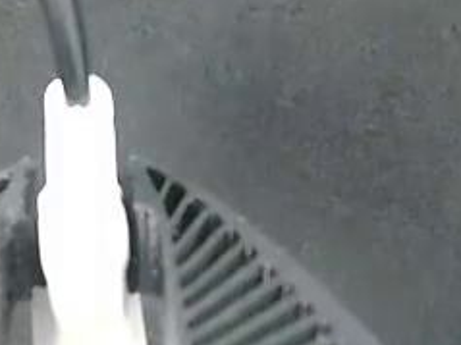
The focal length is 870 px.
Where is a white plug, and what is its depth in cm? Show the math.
Location: (89, 340)
Edges: (39, 250), (127, 243)
Apparent size = sqrt((127 - 39)^2 + (250 - 243)^2) = 88 px
Real size ≈ 1.2 cm
Depth = focal length * real size / apparent size = 870 * 1.2 / 88 = 11.9 cm
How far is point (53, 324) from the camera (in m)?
0.123
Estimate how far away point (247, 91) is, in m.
0.220
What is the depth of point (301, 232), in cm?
21.3
